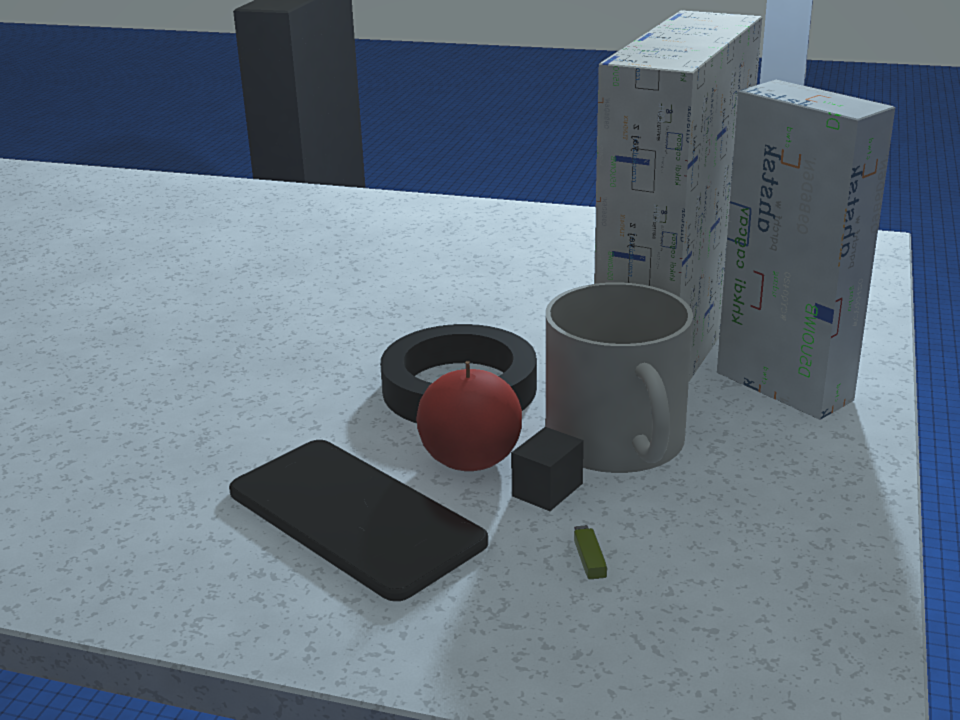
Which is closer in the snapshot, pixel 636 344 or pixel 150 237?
pixel 636 344

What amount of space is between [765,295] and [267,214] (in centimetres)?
54.0

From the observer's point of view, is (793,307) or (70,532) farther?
(793,307)

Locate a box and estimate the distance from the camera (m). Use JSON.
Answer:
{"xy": [672, 159], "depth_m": 0.736}

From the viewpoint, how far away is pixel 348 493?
0.714 meters

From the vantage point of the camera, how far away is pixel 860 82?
15.349 ft

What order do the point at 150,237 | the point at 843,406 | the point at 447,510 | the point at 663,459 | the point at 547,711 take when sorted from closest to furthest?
the point at 547,711 → the point at 447,510 → the point at 663,459 → the point at 843,406 → the point at 150,237

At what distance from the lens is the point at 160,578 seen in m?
0.660

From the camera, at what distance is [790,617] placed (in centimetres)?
61.9

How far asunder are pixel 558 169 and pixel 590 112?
645mm

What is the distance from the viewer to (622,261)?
2.565ft

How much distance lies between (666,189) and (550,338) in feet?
0.390

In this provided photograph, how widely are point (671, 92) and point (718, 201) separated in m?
0.123

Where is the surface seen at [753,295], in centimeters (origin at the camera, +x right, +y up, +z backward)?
(18.2, 4.3, -80.0)

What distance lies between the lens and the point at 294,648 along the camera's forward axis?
0.607 m

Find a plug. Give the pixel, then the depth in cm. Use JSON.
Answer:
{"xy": [590, 552], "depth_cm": 65.8}

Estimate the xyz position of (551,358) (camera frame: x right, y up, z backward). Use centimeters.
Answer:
(4.4, 0.1, -73.7)

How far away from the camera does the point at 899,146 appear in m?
3.978

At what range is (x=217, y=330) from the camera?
93.1 centimetres
